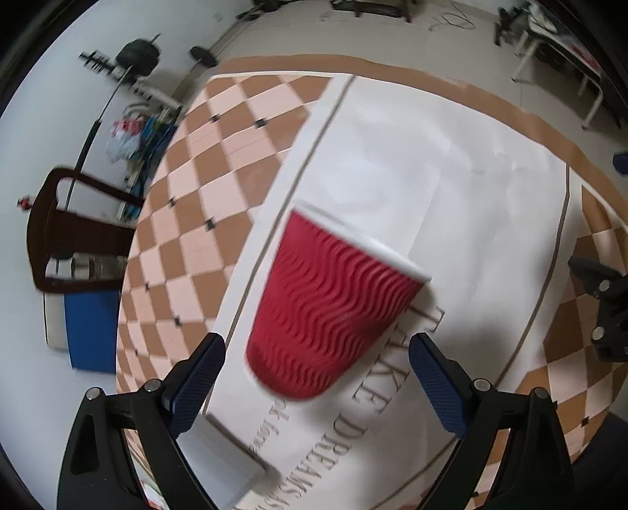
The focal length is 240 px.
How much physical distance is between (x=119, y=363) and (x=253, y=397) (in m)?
0.337

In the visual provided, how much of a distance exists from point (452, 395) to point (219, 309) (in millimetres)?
216

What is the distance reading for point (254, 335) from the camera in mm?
142

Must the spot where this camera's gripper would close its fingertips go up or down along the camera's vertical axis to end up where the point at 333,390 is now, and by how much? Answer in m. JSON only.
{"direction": "down", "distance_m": 0.069}

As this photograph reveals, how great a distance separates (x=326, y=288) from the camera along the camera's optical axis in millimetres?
116

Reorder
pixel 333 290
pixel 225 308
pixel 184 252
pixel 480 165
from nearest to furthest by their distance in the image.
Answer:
pixel 333 290 < pixel 480 165 < pixel 225 308 < pixel 184 252

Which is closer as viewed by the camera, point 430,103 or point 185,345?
point 430,103

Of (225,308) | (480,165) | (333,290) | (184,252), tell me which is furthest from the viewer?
(184,252)

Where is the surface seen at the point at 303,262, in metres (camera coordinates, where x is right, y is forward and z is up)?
(-0.006, 0.120, 0.002)

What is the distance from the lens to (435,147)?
162 millimetres

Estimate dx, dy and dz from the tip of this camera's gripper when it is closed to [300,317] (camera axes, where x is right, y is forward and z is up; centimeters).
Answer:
(-0.7, -0.8, 0.8)

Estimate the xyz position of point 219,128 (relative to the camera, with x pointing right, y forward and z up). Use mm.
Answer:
(-117, 245, 169)

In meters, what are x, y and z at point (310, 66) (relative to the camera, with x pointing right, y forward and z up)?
(-0.005, 0.207, 0.230)

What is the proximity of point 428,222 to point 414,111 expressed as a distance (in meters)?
0.105

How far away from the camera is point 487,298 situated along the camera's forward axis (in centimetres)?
14.5

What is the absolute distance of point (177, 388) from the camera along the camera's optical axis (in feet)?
0.215

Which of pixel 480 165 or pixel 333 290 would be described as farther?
pixel 480 165

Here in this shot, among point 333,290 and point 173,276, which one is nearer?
point 333,290

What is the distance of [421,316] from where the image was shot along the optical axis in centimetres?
16.2

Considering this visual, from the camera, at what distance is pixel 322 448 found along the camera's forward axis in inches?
7.13

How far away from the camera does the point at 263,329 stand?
0.136 m

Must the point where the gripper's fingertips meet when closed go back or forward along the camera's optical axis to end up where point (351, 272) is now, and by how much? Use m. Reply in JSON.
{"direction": "back", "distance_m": 0.020}

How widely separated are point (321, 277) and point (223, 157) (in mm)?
207

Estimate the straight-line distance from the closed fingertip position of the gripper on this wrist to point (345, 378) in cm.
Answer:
7.9

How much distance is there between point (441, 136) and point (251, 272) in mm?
208

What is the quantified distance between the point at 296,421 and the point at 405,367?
0.375 ft

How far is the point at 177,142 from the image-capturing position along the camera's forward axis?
0.907 ft
